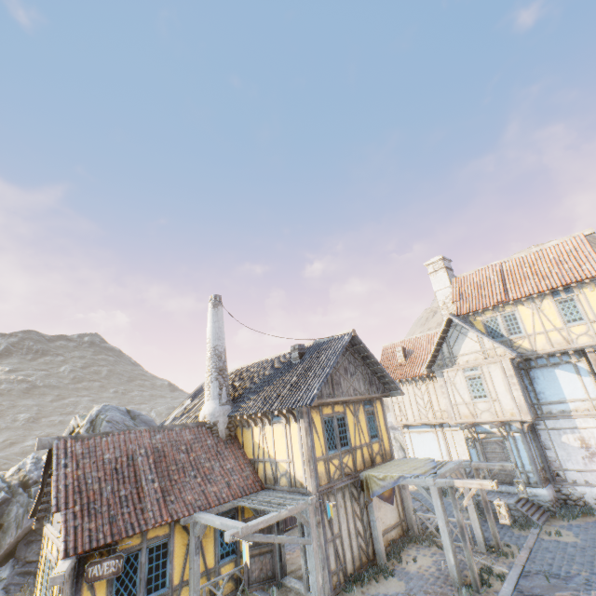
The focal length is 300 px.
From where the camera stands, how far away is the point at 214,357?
14.9 metres

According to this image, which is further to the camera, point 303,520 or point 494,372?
point 494,372

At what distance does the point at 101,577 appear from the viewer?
7.93 meters

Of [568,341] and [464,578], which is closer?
[464,578]

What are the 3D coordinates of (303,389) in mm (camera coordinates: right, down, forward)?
(201, 3593, 11672)

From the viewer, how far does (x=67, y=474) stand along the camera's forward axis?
9.27 meters

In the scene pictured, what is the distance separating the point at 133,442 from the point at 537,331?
1935 cm

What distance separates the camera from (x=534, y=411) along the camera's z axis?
1506cm

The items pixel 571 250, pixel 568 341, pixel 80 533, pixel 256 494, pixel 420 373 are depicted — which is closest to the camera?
pixel 80 533

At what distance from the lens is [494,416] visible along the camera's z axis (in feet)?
51.5

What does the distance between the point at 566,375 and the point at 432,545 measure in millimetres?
10304

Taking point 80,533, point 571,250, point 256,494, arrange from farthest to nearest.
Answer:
point 571,250, point 256,494, point 80,533

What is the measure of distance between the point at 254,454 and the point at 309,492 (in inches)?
131

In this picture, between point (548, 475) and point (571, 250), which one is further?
point (571, 250)

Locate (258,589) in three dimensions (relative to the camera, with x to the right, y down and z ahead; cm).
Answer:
(-140, 1028, 1052)

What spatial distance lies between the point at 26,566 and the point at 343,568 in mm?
13695

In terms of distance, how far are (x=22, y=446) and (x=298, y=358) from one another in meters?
55.8

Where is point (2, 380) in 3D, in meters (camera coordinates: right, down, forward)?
(-68.34, 19.05, 68.88)

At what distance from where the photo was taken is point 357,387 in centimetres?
1370

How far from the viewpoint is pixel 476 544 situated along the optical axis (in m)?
11.8

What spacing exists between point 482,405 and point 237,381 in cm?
1369

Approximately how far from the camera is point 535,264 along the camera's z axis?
17.0 metres

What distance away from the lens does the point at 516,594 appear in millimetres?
8688
